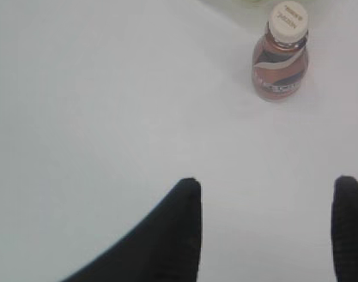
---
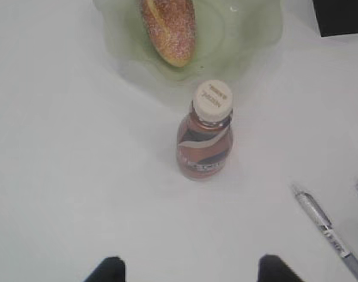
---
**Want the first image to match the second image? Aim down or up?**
Up

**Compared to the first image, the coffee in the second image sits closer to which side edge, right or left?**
Left

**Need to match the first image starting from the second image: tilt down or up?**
Down

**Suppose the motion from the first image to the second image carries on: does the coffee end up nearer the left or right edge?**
Left

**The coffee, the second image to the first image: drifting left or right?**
Right

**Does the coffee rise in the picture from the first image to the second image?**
No

